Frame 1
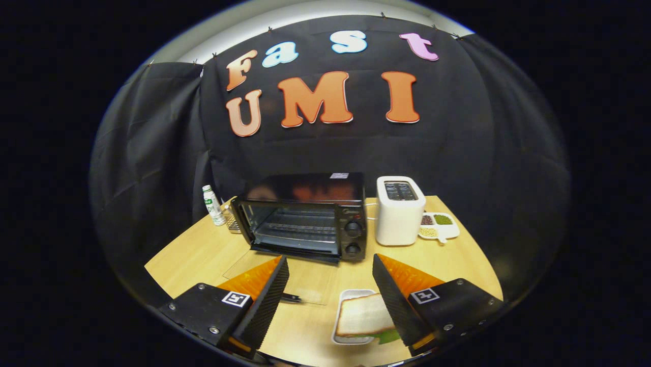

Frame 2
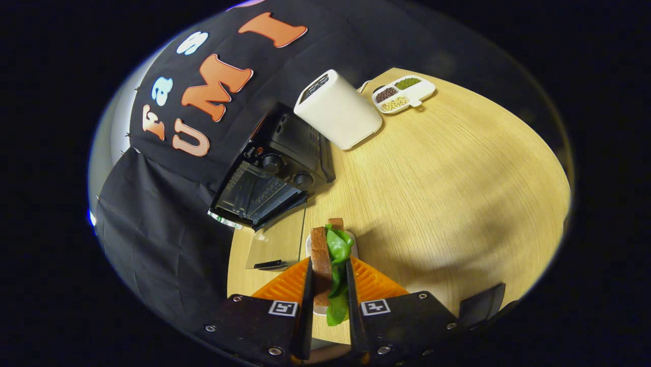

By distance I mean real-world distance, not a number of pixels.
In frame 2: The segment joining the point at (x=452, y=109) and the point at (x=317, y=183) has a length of 0.299 m.
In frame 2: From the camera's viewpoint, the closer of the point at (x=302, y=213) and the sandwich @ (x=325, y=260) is the sandwich @ (x=325, y=260).
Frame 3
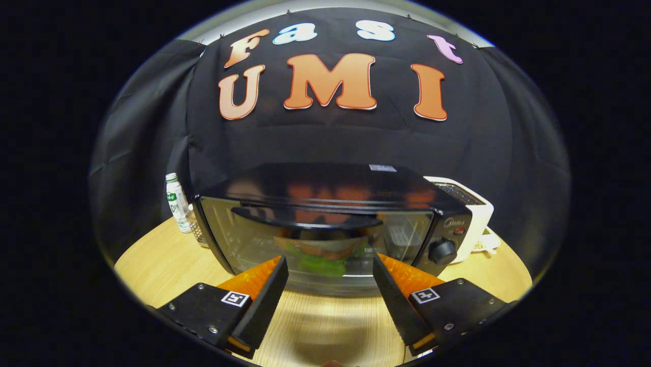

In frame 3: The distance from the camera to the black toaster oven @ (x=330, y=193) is 0.160 m.
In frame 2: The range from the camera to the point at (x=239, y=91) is 0.488 m.
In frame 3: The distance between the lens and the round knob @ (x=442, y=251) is 0.126 m.
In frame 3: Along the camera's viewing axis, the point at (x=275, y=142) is 0.581 m out.
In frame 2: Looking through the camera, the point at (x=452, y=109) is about 0.197 m away.
